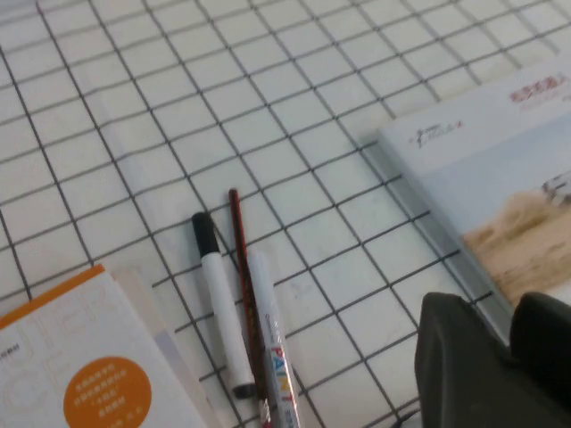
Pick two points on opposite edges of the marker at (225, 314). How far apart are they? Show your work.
Physical size: about 14.0 cm
Edge pixels: (200, 212), (246, 398)
Size in pixels = sqrt((246 - 200)^2 + (398 - 212)^2) = 192 px
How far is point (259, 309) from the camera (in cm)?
38.1
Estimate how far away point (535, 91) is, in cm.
48.3
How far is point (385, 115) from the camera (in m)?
0.48
